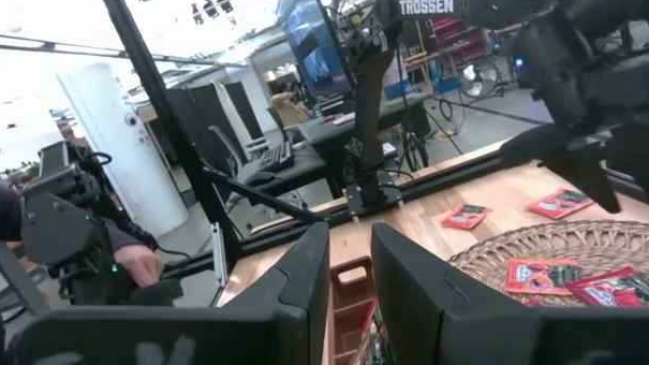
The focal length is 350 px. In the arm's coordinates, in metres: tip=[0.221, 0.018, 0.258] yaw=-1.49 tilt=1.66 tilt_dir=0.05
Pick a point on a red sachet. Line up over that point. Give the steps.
Red sachet: pixel (621, 289)
Where the gripper would land: below the picture
Gap right in the picture ≈ 0.249 m
Gap up in the picture ≈ 0.229 m
Picture right, in the arm's axes = (cos(yaw), sin(yaw)) = (cos(-1.49), sin(-1.49)) = (0.081, -0.997)
Picture up, in the arm's axes = (-sin(yaw), cos(yaw)) = (0.997, 0.081)
Move = gap right × picture right + gap up × picture up = 0.249 × (0.081, -0.997) + 0.229 × (0.997, 0.081) = (0.248, -0.230) m
New position = tip + move = (0.221, 0.018) + (0.248, -0.230) = (0.469, -0.212) m
Length of the move = √(0.248² + (-0.230)²) = 0.338 m
Lined up to begin with (within 0.02 m)? 0.338 ≥ 0.02, so no
